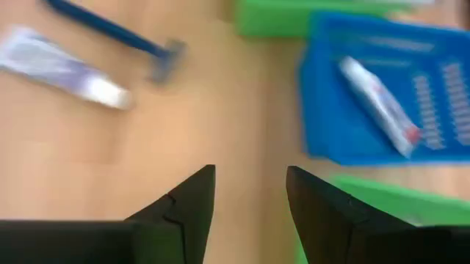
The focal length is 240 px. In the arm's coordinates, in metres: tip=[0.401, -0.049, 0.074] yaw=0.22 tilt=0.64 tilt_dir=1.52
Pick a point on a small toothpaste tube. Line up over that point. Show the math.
Small toothpaste tube: at (33, 57)
Where the gripper would land: (225, 182)
Gap right in the image ≈ -0.143 m
Gap up in the image ≈ 0.084 m
Image right, in the arm's axes = (cos(yaw), sin(yaw)) = (cos(0.22), sin(0.22)) = (0.976, 0.218)
Image up, in the arm's axes = (-sin(yaw), cos(yaw)) = (-0.218, 0.976)
Move = gap right · image right + gap up · image up = -0.143 · (0.976, 0.218) + 0.084 · (-0.218, 0.976) = (-0.158, 0.051) m
New position = tip + move = (0.401, -0.049) + (-0.158, 0.051) = (0.243, 0.002) m
Length of the move = √((-0.158)² + 0.051²) = 0.166 m
Lined up before the move (within 0.02 m)? 0.166 ≥ 0.02, so no
